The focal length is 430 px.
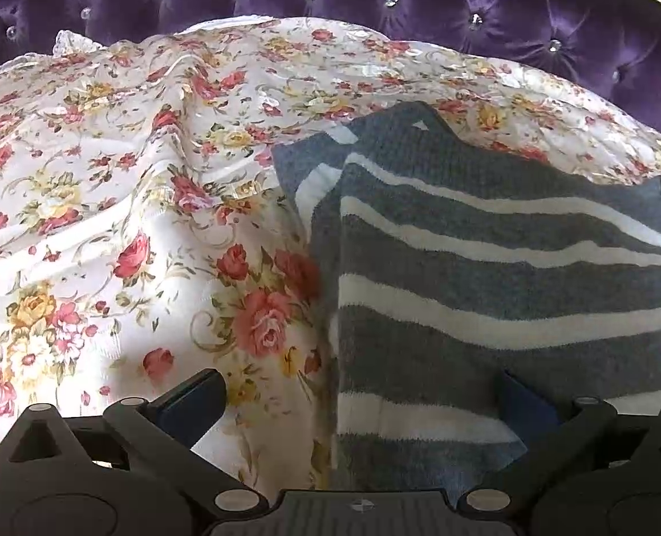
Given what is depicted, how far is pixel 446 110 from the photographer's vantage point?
12.35 inches

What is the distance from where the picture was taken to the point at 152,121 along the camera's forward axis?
25.2 cm

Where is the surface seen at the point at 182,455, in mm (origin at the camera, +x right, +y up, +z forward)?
(-29, -36, 73)

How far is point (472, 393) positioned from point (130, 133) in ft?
0.856

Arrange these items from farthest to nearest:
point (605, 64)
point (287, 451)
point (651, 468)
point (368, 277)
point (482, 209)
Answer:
point (605, 64)
point (482, 209)
point (368, 277)
point (287, 451)
point (651, 468)

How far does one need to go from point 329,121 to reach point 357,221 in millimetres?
139

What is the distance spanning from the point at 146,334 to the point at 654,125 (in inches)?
22.92

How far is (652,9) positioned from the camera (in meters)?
0.330

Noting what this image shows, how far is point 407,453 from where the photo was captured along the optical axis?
0.388ft

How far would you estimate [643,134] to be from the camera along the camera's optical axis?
37.6 cm

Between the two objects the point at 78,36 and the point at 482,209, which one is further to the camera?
the point at 78,36

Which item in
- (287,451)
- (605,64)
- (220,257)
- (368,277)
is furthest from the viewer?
(605,64)

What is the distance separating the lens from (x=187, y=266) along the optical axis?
0.168 meters

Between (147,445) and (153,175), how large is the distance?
15.9 centimetres

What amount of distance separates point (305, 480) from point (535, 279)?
0.125 meters

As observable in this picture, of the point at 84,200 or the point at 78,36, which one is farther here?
the point at 78,36

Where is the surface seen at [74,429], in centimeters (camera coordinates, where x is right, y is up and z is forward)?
(-6.0, -3.7, 8.1)

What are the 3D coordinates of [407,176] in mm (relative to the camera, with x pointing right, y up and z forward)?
(40, 48, 216)

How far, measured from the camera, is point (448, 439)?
0.122 meters

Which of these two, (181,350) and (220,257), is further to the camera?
(220,257)

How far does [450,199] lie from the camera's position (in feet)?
0.672

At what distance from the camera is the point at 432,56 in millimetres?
410

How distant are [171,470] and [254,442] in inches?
2.78
